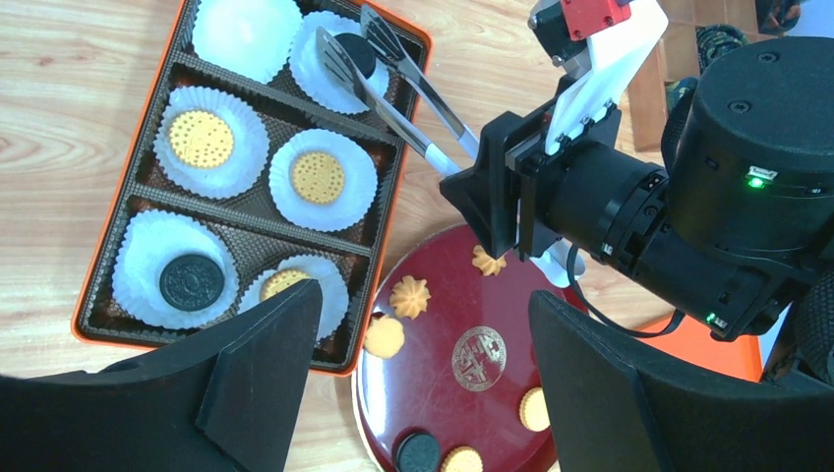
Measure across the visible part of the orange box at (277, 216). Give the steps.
Physical span ≈ 20.2 cm
Edge pixels: (124, 165), (384, 253)
Span in pixels = sqrt((384 - 124)^2 + (253 - 165)^2) = 274 px
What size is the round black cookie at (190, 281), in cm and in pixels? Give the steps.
Physical span ≈ 4.5 cm
Edge pixels: (170, 261), (212, 303)
Span in pixels = sqrt((212 - 170)^2 + (303 - 261)^2) = 59 px
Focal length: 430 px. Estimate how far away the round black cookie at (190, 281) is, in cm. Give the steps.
Distance = focal length * physical span / span in pixels = 430 * 4.5 / 59 = 32.8 cm
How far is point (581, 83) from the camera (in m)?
0.187
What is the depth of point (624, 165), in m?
0.215
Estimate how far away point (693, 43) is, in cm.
59.0
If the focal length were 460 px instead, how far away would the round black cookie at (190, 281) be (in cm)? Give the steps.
Distance = focal length * physical span / span in pixels = 460 * 4.5 / 59 = 35.1 cm
